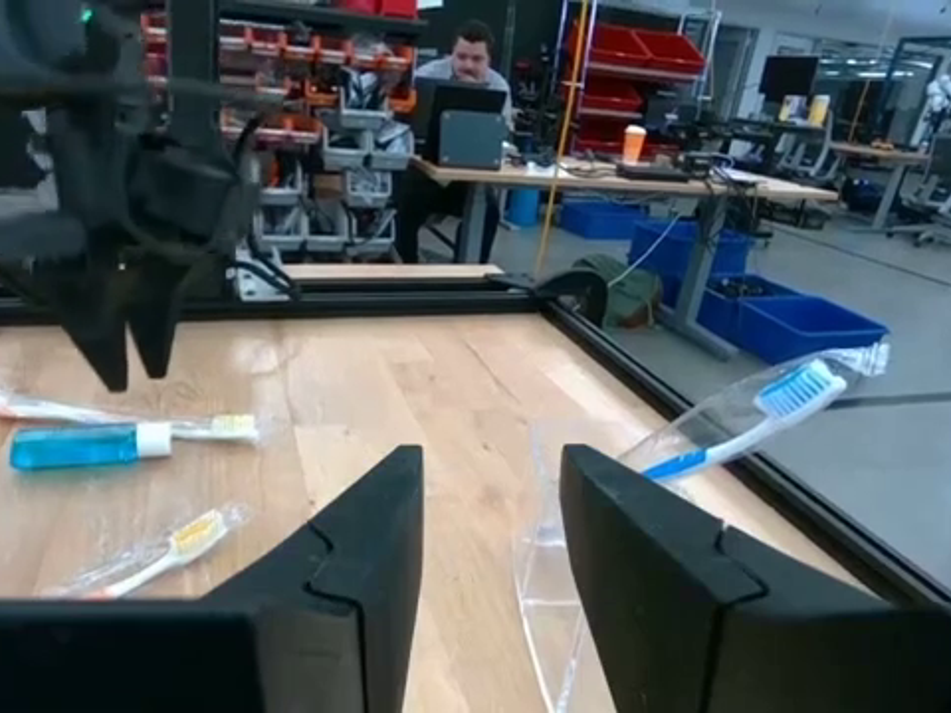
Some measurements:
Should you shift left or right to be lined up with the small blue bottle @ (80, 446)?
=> left
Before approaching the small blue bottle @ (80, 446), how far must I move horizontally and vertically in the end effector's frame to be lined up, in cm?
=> left 22.8 / down 13.5
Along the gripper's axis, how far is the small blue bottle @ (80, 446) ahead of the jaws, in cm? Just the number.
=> 25.6
